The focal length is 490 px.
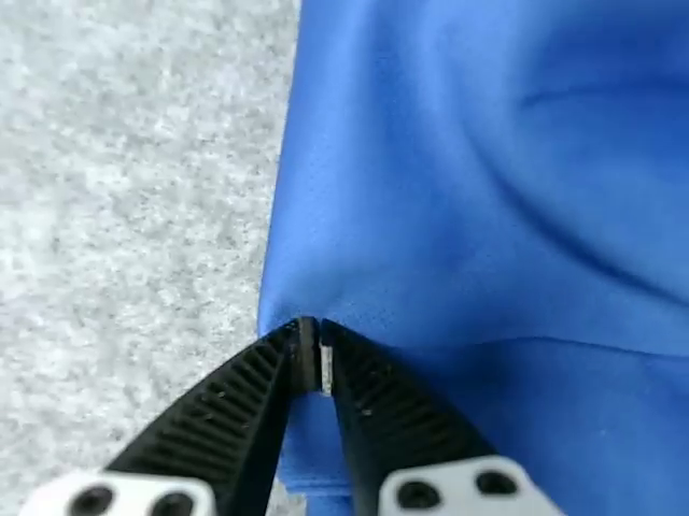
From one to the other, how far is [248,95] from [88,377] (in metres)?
0.075

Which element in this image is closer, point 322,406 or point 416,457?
point 416,457

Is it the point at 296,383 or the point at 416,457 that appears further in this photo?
the point at 296,383

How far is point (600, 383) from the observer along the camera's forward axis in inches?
4.58

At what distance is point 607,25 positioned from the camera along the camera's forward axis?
0.098m

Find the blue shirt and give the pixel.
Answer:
(474, 205)

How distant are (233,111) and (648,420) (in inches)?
4.80

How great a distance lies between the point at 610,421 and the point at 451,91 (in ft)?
0.284

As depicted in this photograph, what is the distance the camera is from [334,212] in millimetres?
108

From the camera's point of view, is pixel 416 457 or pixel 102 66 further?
pixel 102 66

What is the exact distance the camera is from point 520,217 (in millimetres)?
109

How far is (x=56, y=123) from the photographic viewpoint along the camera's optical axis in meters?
0.111

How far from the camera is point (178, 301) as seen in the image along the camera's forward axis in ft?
0.375

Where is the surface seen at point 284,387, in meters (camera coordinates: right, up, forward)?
(-0.010, -0.030, 0.107)

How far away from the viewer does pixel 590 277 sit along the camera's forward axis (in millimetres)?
112

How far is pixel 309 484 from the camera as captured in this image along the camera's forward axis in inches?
4.70

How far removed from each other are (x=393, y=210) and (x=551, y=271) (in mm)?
39

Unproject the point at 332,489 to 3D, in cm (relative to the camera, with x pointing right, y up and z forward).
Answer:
(0.0, -5.7, 11.9)
